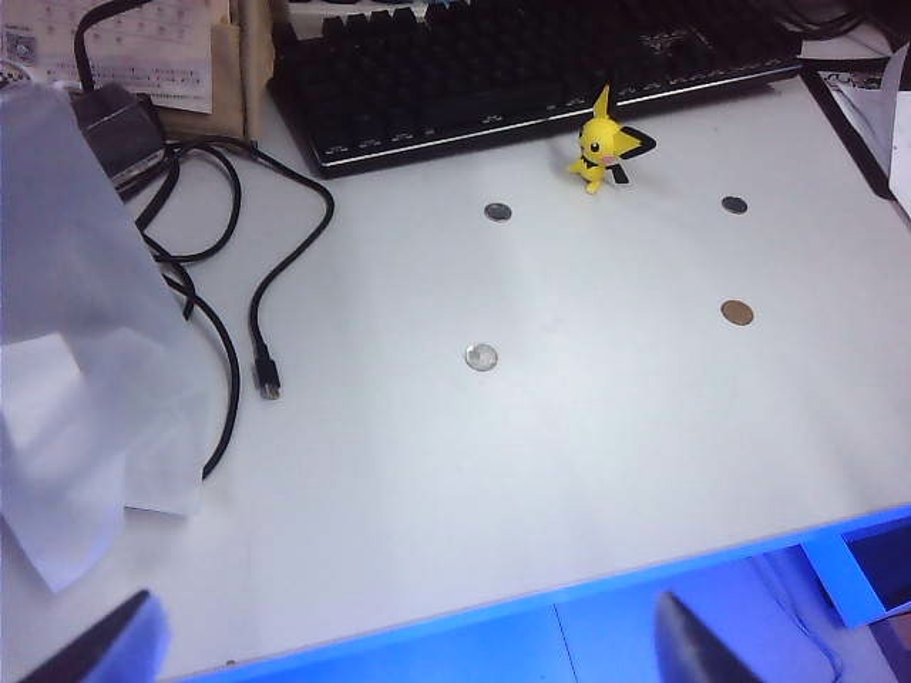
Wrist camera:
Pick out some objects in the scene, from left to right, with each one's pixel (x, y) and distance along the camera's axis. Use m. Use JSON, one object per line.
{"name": "white plastic bag", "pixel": [106, 404], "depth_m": 0.295}
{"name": "black power adapter", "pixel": [124, 130], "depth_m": 0.393}
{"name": "white printed paper", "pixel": [160, 49], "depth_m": 0.414}
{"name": "brown paper bag", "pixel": [242, 51], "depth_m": 0.428}
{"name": "black USB cable", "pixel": [266, 376], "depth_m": 0.339}
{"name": "black keyboard", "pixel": [377, 88], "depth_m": 0.458}
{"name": "silver coin", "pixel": [480, 357], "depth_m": 0.370}
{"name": "silver coin", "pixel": [497, 212], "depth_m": 0.447}
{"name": "yellow Pichu figurine", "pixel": [604, 143], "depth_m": 0.443}
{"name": "copper coin", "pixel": [736, 312], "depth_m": 0.415}
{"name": "silver coin", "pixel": [736, 205], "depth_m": 0.482}

